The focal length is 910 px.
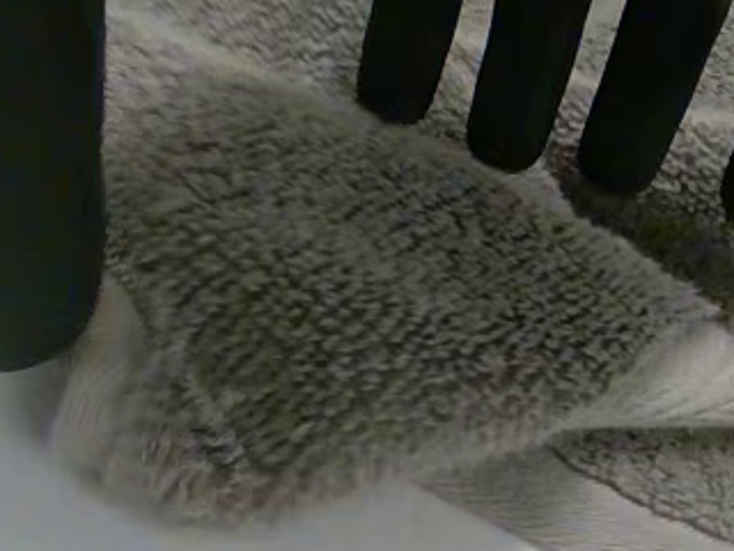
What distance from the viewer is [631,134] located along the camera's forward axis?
14.8cm

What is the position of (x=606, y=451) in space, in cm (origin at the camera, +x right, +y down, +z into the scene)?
(4.2, 3.1, 15.6)

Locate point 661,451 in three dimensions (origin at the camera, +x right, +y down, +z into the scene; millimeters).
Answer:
(54, 32, 162)

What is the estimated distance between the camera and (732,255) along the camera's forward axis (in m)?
0.175

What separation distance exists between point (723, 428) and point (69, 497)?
11.9cm

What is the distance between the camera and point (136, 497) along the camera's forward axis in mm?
108

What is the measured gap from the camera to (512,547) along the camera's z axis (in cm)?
13.2

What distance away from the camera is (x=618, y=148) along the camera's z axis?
0.150 meters

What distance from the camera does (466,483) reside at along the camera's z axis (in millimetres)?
139

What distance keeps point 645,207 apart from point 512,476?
6.5 centimetres

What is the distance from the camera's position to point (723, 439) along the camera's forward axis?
0.169m

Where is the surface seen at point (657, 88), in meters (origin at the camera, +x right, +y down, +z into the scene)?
(0.046, -0.030, 0.142)

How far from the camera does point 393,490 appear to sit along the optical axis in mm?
128

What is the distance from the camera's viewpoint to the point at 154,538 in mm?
107
